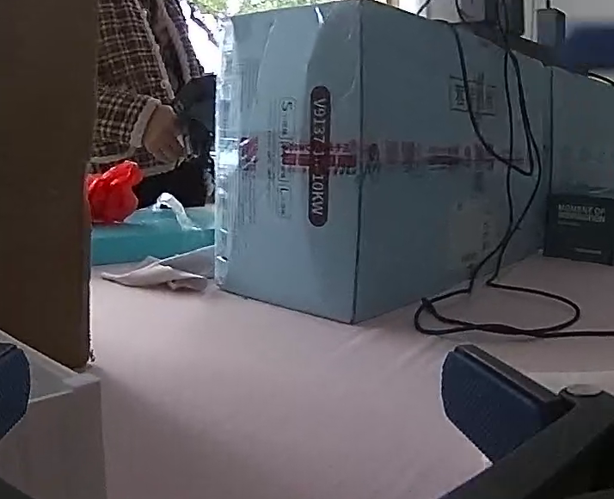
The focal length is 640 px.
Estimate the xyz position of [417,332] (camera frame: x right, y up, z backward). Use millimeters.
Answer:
(98, -73, -559)

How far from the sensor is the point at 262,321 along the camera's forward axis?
22.53 inches

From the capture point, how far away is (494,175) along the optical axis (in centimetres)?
77.7

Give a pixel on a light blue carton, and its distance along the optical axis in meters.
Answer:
(367, 170), 0.557 meters

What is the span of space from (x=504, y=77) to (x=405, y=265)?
315 millimetres

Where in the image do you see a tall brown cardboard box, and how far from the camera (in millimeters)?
[7, 117], 357 millimeters

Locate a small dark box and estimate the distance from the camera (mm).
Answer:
[591, 226], 884 mm

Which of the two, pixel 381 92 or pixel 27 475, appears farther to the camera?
pixel 381 92

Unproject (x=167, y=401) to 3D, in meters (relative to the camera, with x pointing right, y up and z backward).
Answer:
(-0.086, -0.097, -0.392)

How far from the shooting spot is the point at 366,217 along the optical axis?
566mm

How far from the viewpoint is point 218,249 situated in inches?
26.39

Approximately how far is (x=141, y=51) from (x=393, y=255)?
0.858m

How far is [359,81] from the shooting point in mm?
538

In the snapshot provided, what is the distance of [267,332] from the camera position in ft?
1.782

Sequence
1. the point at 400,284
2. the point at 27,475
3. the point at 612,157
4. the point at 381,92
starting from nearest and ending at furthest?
the point at 27,475 → the point at 381,92 → the point at 400,284 → the point at 612,157

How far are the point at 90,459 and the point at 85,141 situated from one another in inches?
10.47

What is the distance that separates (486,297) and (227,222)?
11.30 inches

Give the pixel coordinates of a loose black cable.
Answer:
(498, 315)

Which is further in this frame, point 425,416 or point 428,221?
point 428,221

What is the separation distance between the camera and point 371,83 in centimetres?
54.8

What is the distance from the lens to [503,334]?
538mm
